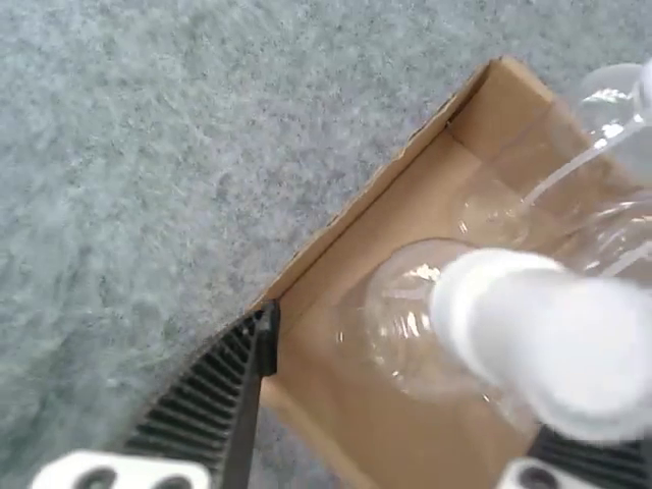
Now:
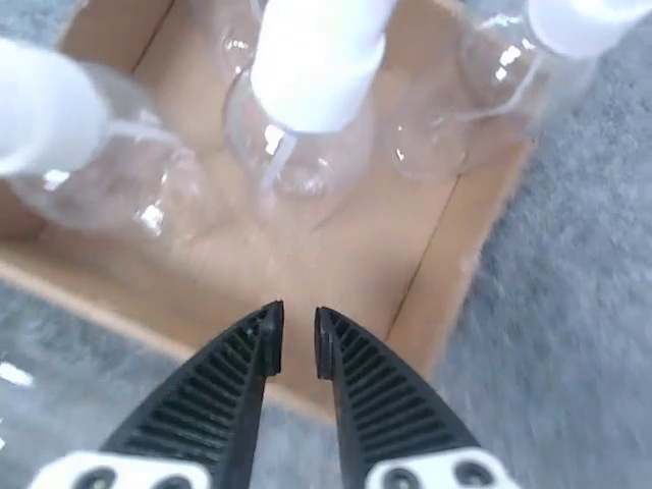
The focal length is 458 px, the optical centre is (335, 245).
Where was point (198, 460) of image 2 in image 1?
on the gripper
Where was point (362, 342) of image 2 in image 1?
on the gripper
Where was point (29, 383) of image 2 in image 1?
hidden
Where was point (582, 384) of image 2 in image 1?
out of view
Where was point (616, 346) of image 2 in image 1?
out of view
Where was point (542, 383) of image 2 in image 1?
out of view
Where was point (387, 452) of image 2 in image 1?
on the gripper
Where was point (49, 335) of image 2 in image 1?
hidden
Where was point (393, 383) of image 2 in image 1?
on the gripper
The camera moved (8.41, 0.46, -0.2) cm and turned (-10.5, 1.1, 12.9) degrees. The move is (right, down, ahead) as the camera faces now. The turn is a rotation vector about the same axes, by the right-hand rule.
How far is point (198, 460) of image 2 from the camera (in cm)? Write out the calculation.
Same point in image 1: it moves with the camera, so can't triangulate
Estimated depth ≈ 8.1 cm
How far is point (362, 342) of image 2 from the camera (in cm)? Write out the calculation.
Same point in image 1: it moves with the camera, so can't triangulate
Estimated depth ≈ 11.7 cm
